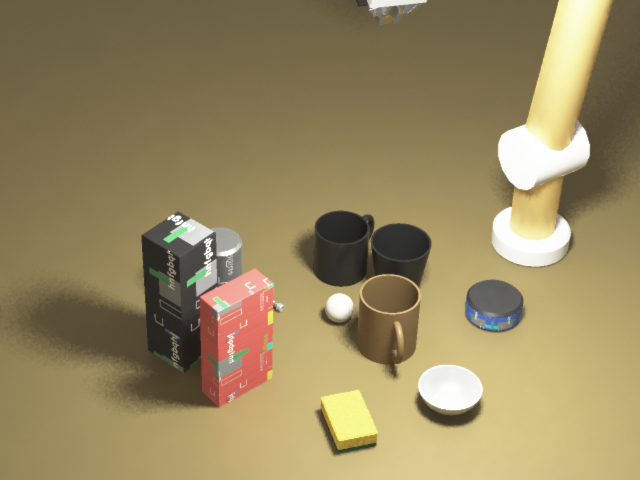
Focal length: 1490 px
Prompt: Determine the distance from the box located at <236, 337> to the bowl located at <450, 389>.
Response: It's about 1 foot.

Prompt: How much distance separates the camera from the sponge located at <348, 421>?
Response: Estimated at 7 feet.

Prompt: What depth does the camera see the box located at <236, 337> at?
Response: I'd say 7 feet.

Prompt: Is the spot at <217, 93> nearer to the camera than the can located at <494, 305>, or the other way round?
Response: The can located at <494, 305>, by the look of it.

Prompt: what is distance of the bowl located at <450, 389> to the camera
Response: About 7 feet.

